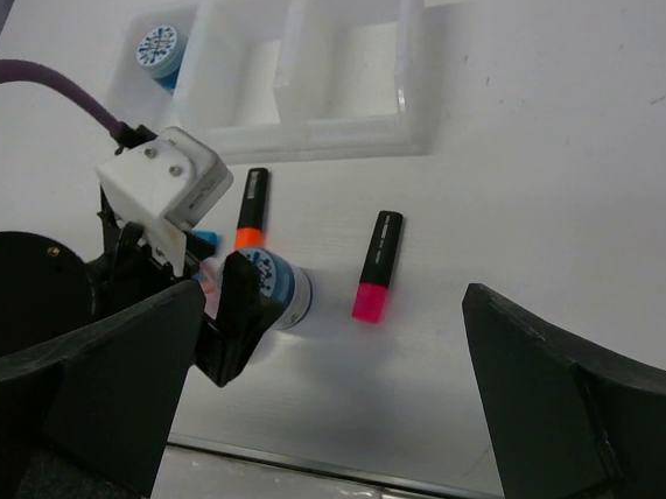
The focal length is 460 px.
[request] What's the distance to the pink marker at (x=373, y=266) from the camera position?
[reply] About 16.3 inches
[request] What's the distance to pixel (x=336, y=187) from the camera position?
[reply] About 18.5 inches
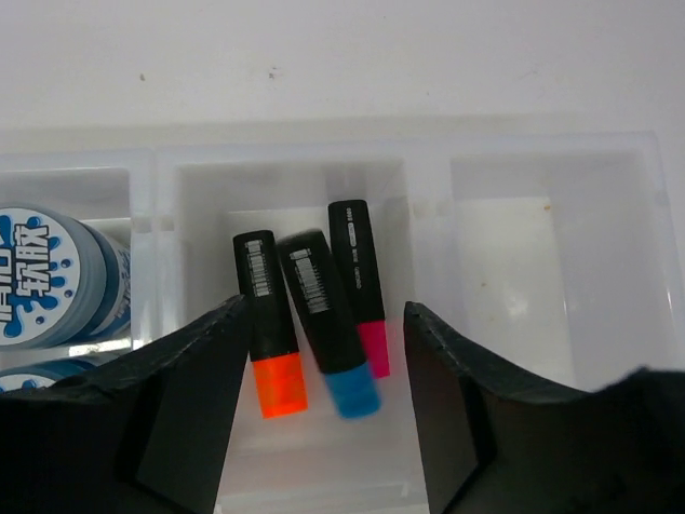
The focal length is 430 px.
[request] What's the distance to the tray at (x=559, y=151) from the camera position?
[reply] About 8.1 inches
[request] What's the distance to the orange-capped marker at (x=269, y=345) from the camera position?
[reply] About 8.9 inches
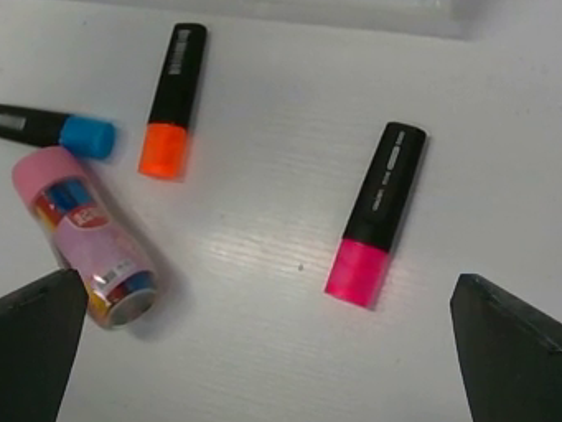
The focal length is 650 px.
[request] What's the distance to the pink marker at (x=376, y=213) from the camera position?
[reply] About 14.0 inches
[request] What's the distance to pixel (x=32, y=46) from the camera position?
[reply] About 18.8 inches
